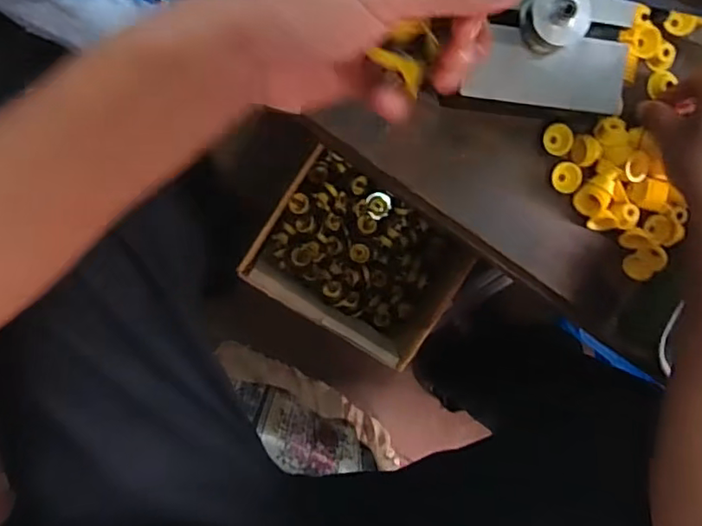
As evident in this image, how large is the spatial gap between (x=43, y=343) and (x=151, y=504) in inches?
5.14

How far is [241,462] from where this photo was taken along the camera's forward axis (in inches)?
16.71

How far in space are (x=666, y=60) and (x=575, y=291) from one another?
20.1 centimetres

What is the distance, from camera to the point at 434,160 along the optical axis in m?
0.443

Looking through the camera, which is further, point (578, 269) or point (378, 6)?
point (578, 269)

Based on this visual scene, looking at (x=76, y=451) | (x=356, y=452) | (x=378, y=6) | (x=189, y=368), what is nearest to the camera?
(x=378, y=6)

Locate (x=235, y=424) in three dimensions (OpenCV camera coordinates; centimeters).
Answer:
(-8.8, 12.2, 42.9)

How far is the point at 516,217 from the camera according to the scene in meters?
0.458

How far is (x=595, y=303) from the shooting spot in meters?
0.484

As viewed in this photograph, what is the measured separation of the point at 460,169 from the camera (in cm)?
44.7

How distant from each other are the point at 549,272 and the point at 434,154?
0.462ft

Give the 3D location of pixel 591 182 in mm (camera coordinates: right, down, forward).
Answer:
(196, -66, 457)

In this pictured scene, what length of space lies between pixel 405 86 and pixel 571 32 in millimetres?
184

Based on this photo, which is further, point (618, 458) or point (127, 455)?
point (618, 458)

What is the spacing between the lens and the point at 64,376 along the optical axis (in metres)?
0.359

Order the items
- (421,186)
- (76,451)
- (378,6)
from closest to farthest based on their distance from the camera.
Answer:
(378,6) < (76,451) < (421,186)

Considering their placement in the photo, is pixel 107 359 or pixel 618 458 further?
pixel 618 458

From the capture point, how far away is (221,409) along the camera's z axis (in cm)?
42.0

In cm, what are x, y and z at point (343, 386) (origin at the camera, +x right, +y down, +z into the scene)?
(-1.2, 19.5, 89.3)

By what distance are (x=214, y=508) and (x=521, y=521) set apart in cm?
25.8

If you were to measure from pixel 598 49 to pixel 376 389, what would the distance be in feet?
2.039

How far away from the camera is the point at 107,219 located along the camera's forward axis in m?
0.276

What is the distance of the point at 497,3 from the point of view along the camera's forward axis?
22.7 cm
